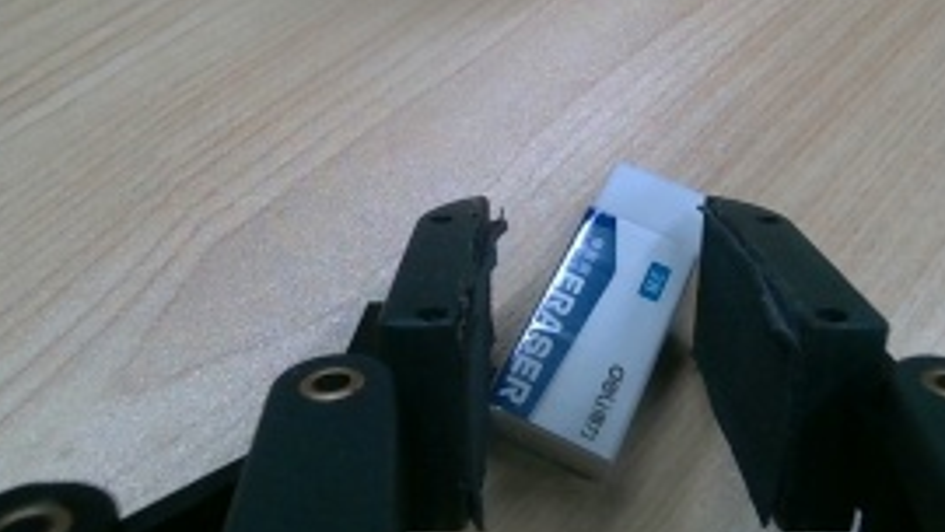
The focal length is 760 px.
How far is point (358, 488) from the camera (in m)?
0.056
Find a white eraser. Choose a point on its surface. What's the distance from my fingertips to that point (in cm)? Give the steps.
Where the fingertips would meet: at (586, 267), depth ≈ 11.4 cm
White eraser: at (575, 369), depth ≈ 10.0 cm
Ahead = object depth - fingertip depth = 10.0 - 11.4 = -1.4 cm
Right of the fingertips ≈ -0.2 cm
Down from the fingertips ≈ 1.3 cm
Straight-line distance = sqrt(ahead^2 + right^2 + down^2) = sqrt((-1.4)^2 + (-0.2)^2 + 1.3^2) = 1.9 cm
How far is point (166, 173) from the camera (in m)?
0.125
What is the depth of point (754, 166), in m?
0.131
